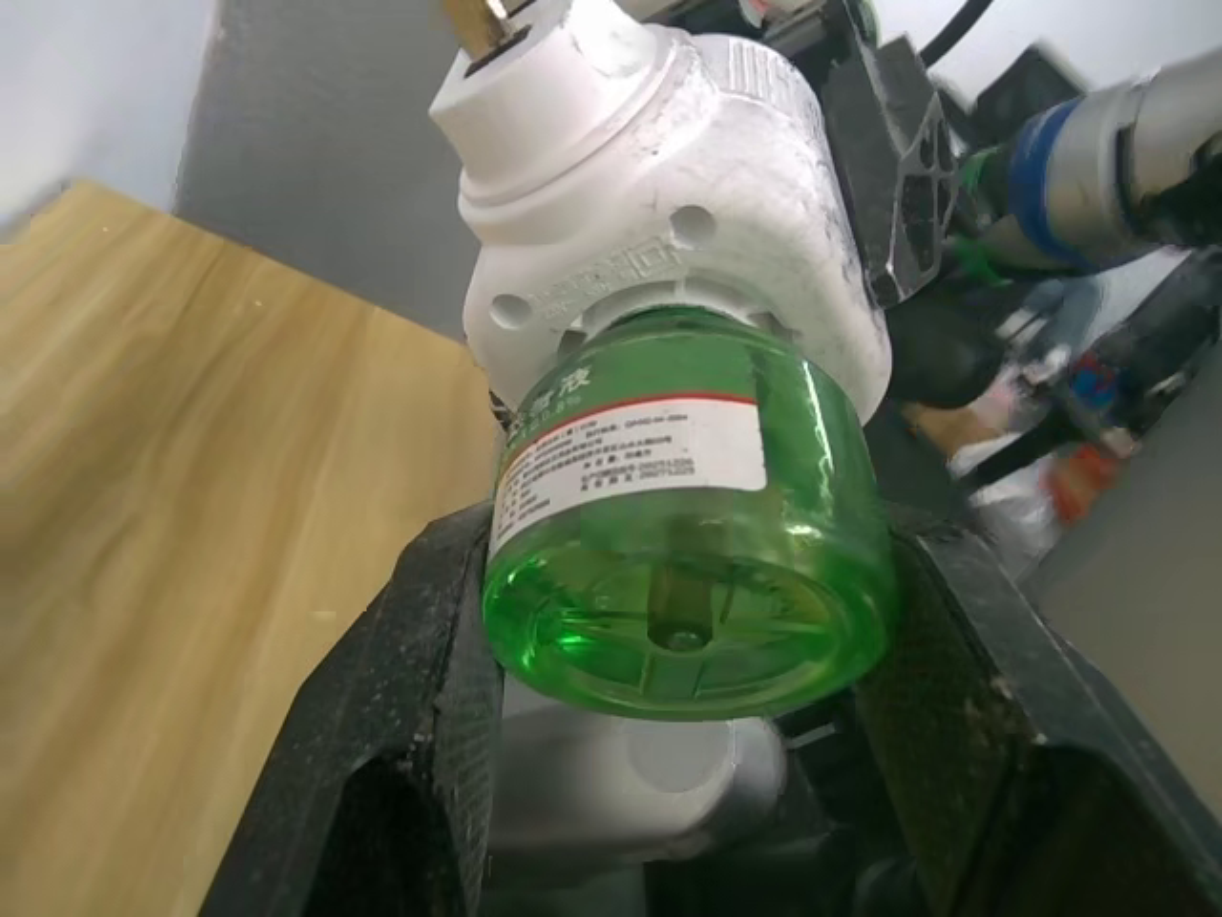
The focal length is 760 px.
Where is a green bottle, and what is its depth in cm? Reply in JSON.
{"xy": [690, 554], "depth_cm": 6.4}
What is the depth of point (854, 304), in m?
0.092
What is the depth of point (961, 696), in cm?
6.3
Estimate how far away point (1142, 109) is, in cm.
26.5
